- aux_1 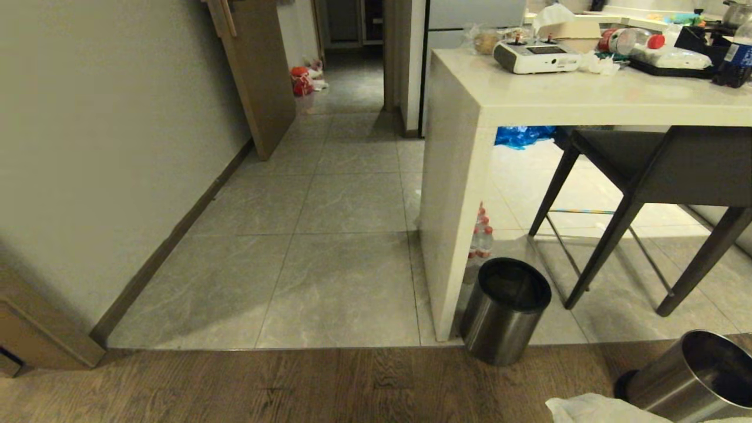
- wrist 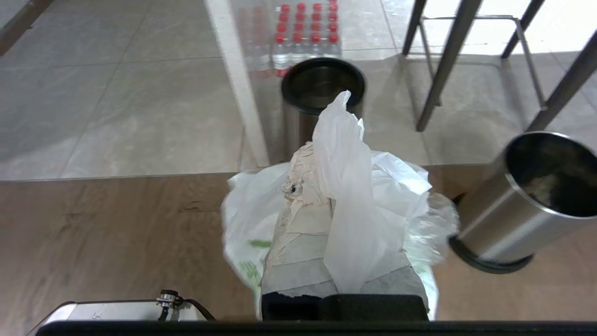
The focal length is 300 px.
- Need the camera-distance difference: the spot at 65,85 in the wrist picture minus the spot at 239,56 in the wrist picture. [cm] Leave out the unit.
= 63.8
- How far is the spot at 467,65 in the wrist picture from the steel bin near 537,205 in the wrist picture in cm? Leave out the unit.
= 85.5
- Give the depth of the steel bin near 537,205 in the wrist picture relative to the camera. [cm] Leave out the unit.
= 54.5
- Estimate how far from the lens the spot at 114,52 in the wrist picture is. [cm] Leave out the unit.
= 138.1
